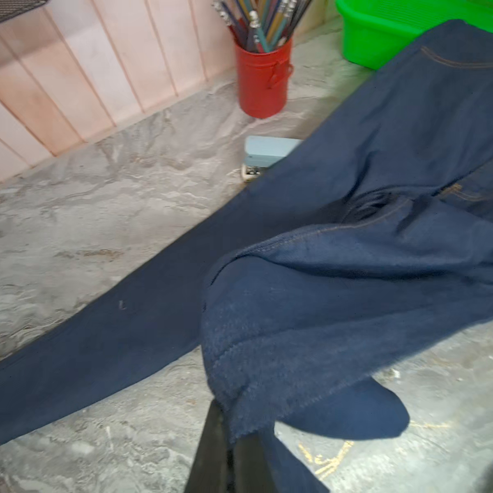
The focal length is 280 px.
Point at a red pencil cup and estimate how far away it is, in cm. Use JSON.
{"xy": [265, 70], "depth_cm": 41.5}
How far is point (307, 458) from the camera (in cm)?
33.7
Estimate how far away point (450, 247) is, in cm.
29.7
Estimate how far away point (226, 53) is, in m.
0.550
